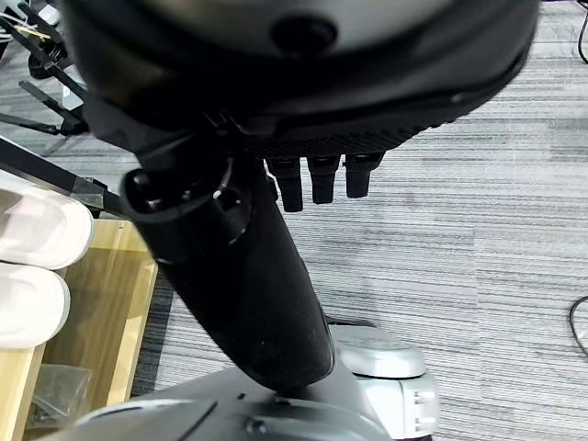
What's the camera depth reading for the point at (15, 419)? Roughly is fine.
12 inches.

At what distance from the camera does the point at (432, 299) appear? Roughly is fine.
21 inches.

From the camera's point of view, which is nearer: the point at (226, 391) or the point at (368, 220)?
The point at (226, 391).

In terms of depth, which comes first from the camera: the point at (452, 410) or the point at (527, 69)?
The point at (452, 410).

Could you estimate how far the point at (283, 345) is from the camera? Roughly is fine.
3 inches.

